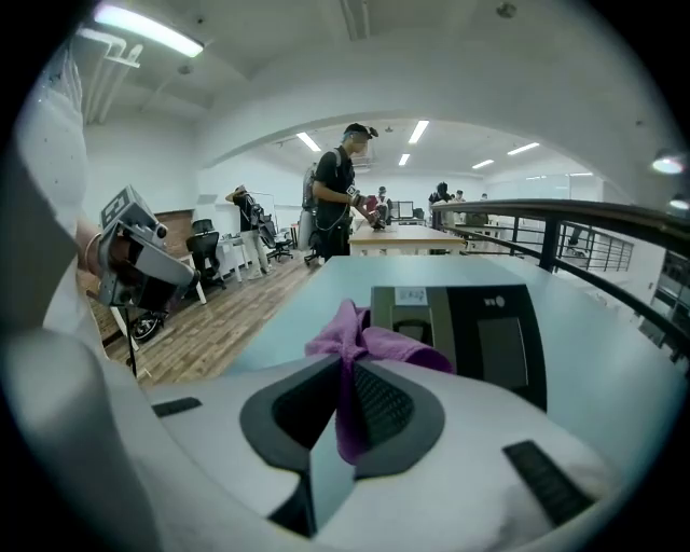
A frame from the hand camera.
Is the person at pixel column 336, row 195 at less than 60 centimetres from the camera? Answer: no
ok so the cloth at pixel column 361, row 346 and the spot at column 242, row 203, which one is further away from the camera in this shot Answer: spot at column 242, row 203
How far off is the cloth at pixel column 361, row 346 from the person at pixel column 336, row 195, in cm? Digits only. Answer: 120.3
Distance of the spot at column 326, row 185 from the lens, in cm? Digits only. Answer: 112.6
